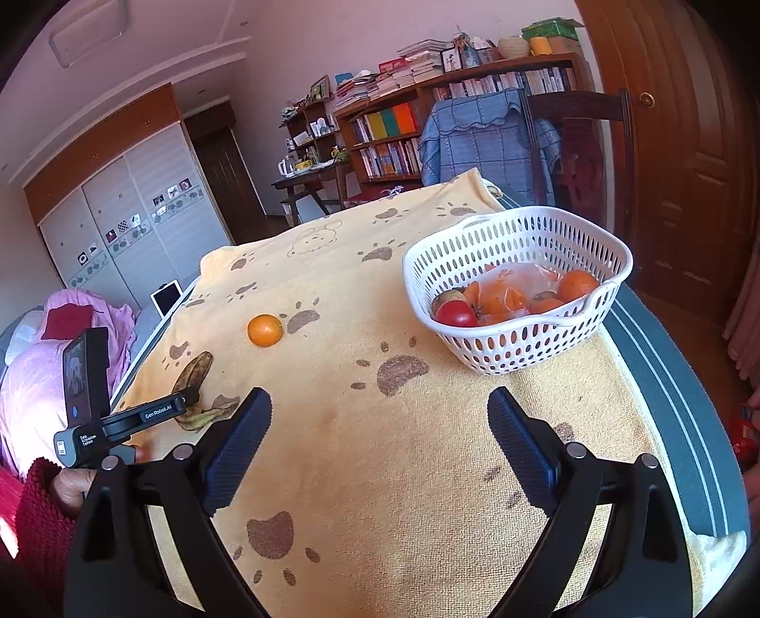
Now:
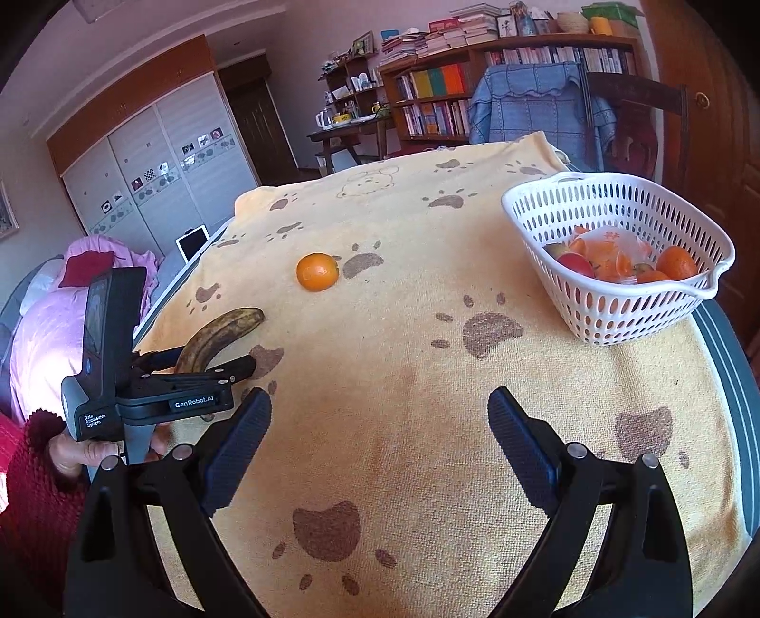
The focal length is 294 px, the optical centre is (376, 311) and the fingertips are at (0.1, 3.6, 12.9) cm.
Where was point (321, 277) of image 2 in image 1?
[267, 335]
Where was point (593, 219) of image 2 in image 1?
[503, 255]
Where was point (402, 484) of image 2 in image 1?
[322, 498]
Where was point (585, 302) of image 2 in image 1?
[465, 345]
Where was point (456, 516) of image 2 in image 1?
[363, 521]
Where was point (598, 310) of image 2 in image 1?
[478, 349]
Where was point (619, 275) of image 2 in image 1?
[509, 310]
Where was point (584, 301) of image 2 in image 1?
[463, 345]
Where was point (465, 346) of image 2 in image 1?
[378, 386]
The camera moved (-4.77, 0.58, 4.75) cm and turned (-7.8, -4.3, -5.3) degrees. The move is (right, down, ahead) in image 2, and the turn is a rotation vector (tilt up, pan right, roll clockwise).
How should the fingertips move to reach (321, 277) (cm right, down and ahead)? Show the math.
In image 1: (267, 335)
Lens distortion: too large to triangulate
Estimated depth ≈ 27.8 cm
Right of the camera = (x - centre x) * depth / focal length = (321 - 376) * 27.8 / 294 = -5.2 cm
Down from the camera = (y - centre y) * depth / focal length = (277 - 311) * 27.8 / 294 = -3.2 cm
Offset = (right, down, depth) - fingertips = (-5.2, -3.2, 27.8) - (0.1, 3.6, 12.9) = (-5.3, -6.8, 14.9) cm
If I closed now, would that point be between the fingertips? no
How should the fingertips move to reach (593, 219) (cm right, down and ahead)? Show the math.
In image 1: (503, 255)
Lens distortion: too large to triangulate
Estimated depth ≈ 21.0 cm
Right of the camera ≈ 20.4 cm
Down from the camera ≈ -8.7 cm
Offset = (right, down, depth) - fingertips = (20.4, -8.7, 21.0) - (0.1, 3.6, 12.9) = (20.3, -12.3, 8.1) cm
If I closed now, would that point be between the fingertips? no
